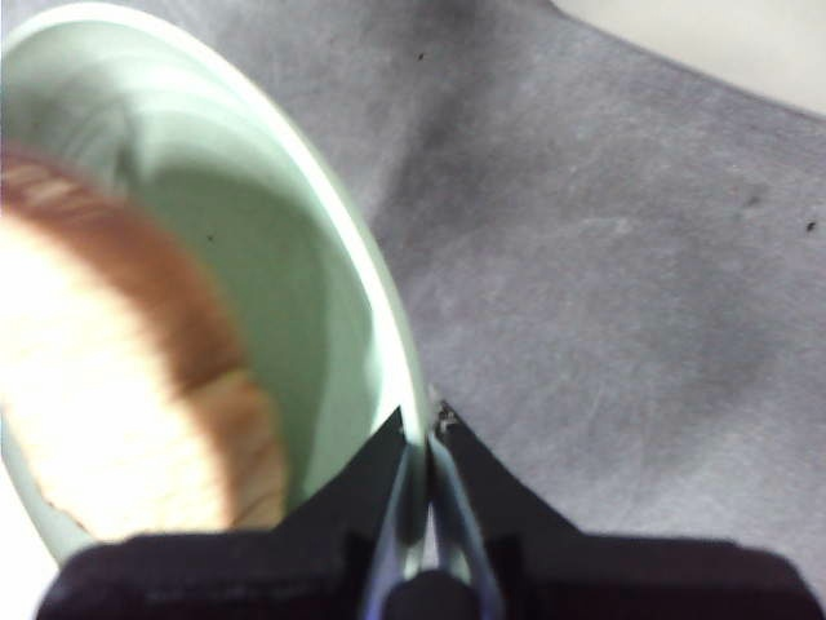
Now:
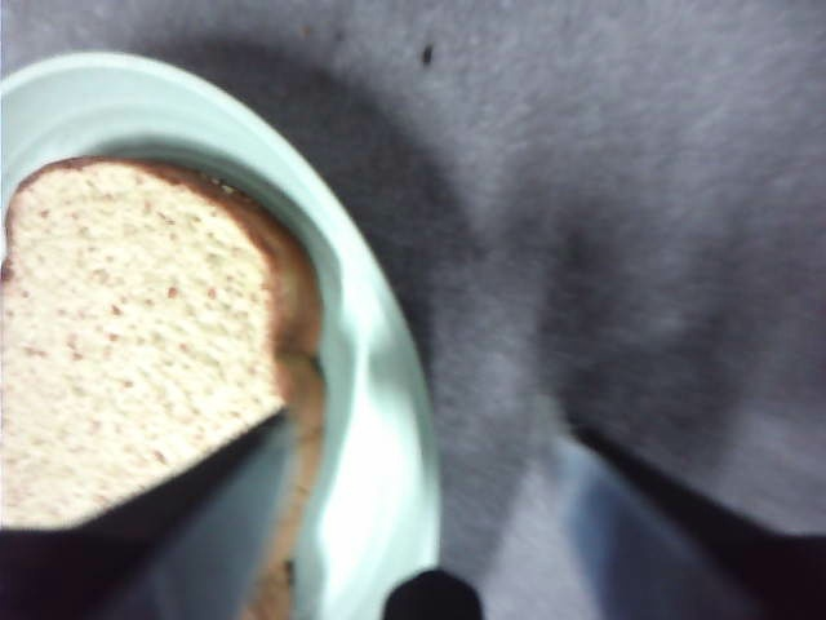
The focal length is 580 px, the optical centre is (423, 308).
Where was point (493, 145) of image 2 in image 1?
out of view
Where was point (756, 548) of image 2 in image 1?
on the gripper
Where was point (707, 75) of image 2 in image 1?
out of view
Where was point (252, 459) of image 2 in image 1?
on the gripper
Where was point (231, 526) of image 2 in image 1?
on the gripper
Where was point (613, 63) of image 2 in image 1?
out of view
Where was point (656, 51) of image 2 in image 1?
out of view
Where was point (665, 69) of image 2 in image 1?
out of view
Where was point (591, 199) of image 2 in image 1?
out of view
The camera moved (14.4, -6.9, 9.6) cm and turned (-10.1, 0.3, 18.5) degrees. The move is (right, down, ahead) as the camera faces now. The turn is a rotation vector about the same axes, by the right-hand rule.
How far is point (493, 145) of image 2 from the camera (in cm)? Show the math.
In image 1: out of view, so can't triangulate
Estimated depth: about 13.1 cm
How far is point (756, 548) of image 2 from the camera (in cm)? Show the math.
In image 1: it moves with the camera, so can't triangulate
Estimated depth: about 6.8 cm
